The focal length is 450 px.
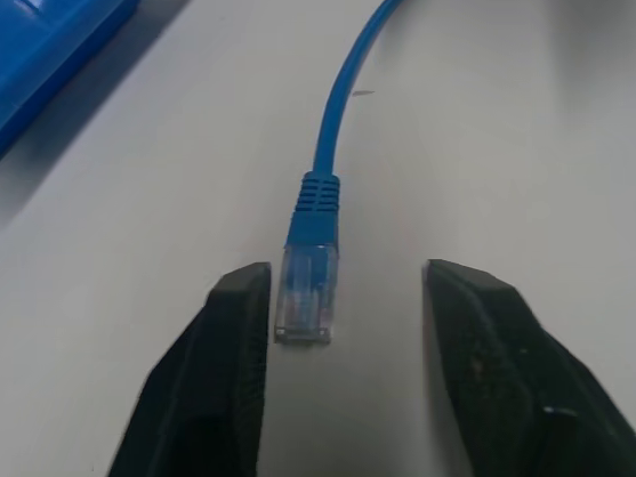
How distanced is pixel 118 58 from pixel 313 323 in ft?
0.410

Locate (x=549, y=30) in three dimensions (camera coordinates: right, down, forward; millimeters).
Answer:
(78, -71, 151)

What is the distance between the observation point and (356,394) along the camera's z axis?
9.1cm

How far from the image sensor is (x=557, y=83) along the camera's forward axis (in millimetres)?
137

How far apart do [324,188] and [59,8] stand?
0.079 metres

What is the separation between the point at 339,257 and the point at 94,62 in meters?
0.119

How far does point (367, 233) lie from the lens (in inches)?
4.35

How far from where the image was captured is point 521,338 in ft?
0.227

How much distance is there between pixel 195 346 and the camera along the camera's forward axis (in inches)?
2.74

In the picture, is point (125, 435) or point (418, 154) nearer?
point (125, 435)

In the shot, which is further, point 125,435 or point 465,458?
point 465,458

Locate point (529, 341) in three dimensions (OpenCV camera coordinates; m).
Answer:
(0.032, 0.016, 0.068)

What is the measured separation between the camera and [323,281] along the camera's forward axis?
9.7 cm

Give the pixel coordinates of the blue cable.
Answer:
(314, 253)

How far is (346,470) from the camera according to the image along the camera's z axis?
0.270 feet

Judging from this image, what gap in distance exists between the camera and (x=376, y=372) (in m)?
0.093

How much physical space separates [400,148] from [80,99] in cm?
10.6

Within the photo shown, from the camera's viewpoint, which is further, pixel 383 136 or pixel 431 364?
pixel 383 136
